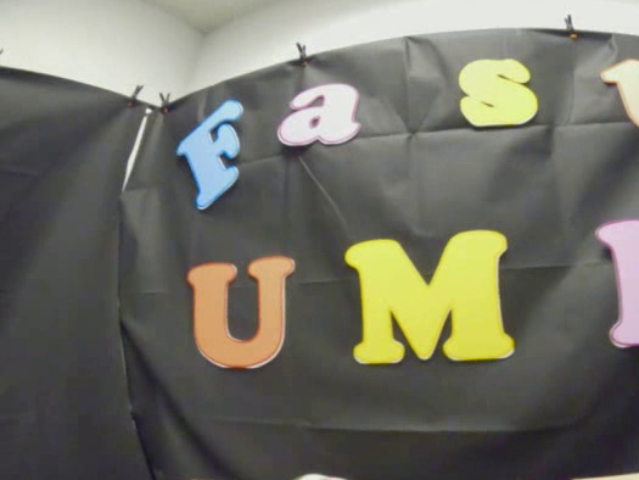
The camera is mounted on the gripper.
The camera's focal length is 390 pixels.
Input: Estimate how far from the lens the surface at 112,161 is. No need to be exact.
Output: It's roughly 49 inches from the lens.
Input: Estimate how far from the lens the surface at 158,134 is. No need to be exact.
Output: It's roughly 53 inches from the lens.
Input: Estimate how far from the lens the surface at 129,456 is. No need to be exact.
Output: It's roughly 38 inches from the lens.
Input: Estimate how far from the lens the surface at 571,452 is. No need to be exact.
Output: It's roughly 22 inches from the lens.
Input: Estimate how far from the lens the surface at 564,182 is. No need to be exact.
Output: It's roughly 29 inches from the lens.
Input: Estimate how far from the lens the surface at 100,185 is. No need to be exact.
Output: It's roughly 47 inches from the lens.
